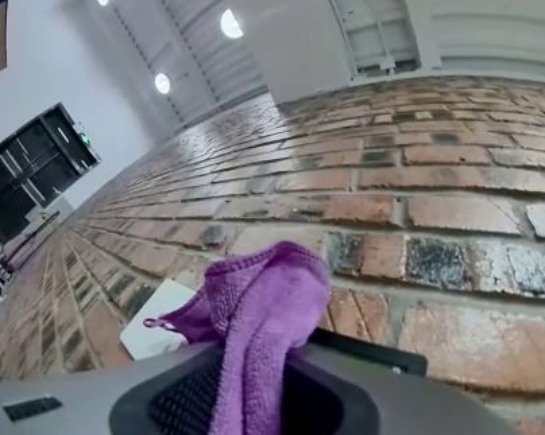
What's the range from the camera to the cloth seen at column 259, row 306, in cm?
9.3 cm
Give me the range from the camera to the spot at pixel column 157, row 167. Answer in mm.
1101 mm
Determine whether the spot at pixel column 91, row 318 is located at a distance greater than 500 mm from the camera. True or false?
False
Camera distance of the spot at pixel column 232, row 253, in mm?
222 mm
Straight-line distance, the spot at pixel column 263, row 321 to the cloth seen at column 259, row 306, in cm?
0.8 cm
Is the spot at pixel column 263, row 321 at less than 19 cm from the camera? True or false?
True
